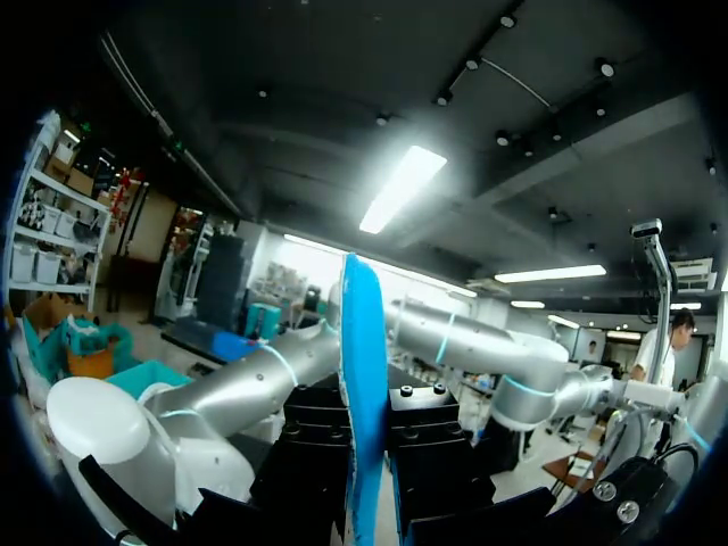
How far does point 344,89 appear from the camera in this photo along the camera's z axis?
188.8 cm

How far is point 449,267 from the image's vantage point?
6359mm

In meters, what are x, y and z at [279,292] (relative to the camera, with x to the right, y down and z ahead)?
(-2.640, 0.305, 6.285)

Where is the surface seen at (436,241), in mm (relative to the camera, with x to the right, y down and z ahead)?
(1517, -993, 5766)

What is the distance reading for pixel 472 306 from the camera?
6613 mm

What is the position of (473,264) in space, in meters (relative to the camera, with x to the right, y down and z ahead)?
(2.814, -0.496, 6.440)

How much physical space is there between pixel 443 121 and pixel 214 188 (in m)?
4.314

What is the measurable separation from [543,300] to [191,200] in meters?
9.598

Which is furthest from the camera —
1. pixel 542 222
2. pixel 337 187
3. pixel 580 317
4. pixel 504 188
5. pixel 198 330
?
pixel 580 317

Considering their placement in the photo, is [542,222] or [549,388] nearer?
[549,388]

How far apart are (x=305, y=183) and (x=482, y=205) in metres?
3.438

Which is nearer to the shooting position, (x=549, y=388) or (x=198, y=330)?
(x=549, y=388)

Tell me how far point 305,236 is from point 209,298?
480.7 centimetres

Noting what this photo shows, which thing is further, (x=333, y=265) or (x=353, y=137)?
(x=333, y=265)

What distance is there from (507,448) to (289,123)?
4198mm

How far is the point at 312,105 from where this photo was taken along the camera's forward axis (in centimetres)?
217.9

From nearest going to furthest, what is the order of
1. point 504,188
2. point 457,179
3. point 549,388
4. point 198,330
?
point 549,388 → point 198,330 → point 504,188 → point 457,179

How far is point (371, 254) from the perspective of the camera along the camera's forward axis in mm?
6217

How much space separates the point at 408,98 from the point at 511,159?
1295 mm

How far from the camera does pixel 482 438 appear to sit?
5.620 feet

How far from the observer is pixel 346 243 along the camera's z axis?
242.19 inches

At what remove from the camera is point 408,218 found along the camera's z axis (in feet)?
15.687

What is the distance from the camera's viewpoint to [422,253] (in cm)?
632.7
